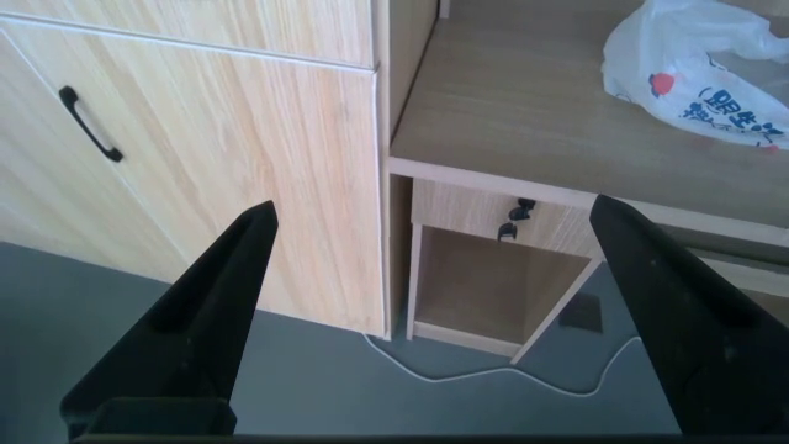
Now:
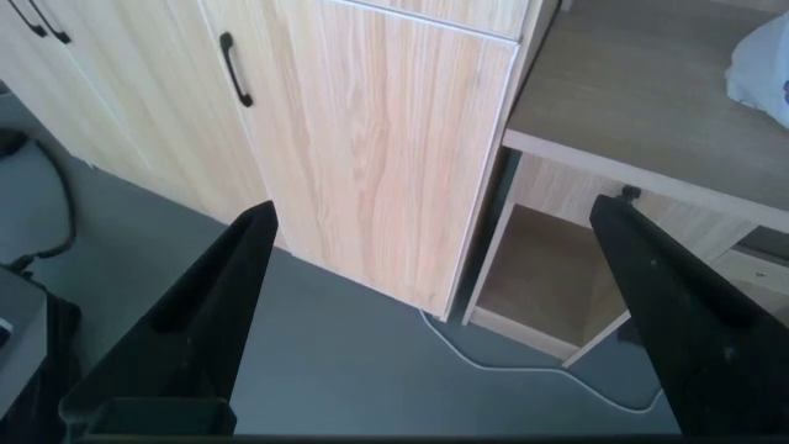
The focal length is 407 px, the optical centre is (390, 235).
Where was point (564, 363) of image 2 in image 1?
[511, 360]
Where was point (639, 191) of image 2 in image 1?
[533, 203]
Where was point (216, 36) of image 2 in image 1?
[56, 91]
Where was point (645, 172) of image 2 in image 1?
[533, 183]
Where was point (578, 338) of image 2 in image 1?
[520, 335]
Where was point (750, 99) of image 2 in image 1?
[624, 93]
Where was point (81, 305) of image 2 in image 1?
out of view
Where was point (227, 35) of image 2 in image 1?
[68, 89]
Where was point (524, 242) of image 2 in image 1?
[456, 246]
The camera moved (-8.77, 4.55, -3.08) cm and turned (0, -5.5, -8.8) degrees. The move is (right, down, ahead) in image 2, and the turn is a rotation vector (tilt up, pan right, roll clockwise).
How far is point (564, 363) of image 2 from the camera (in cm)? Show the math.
Match in image 1: (511, 360)
Lens distortion: small
With the camera's turn undone = (511, 360) rotated by (0, 5.5, 8.8) degrees = (533, 385)
Disparity in x = 533 - 564 = -31 px
Pixels from centre = 533 - 390 = 143 px
Depth = (focal length * move right - pixels from centre * move ahead) / disparity = (407 * (-8.77) - 143 * (-3.08)) / (-31) = (-3569.39 - (-440.44)) / (-31) = -3128.95 / (-31) = 100.9 cm
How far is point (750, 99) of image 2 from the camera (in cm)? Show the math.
Match in image 1: (624, 93)
Lens distortion: small
With the camera's turn undone = (624, 93) rotated by (0, 5.5, 8.8) degrees = (700, 127)
Disparity in x = 700 - 750 = -50 px
Pixels from centre = 700 - 390 = 310 px
Depth = (focal length * move right - pixels from centre * move ahead) / disparity = (407 * (-8.77) - 310 * (-3.08)) / (-50) = (-3569.39 - (-954.8)) / (-50) = -2614.59 / (-50) = 52.3 cm
